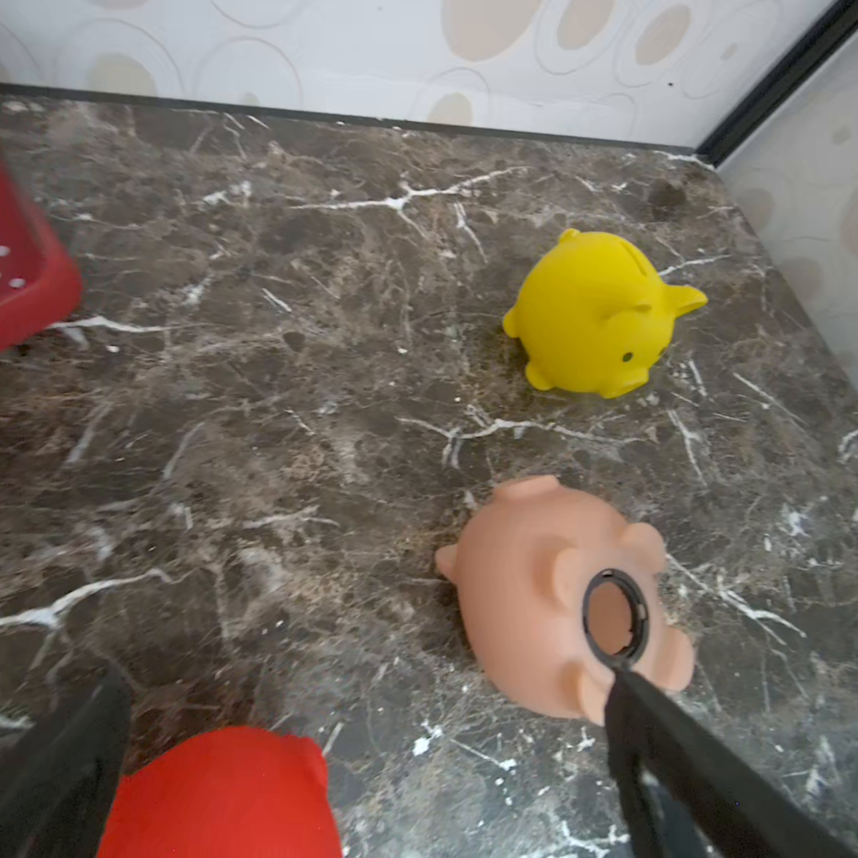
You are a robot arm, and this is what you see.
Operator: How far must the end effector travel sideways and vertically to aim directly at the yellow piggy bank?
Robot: right 15.9 cm / up 0.1 cm
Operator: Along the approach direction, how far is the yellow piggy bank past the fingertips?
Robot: 27.0 cm
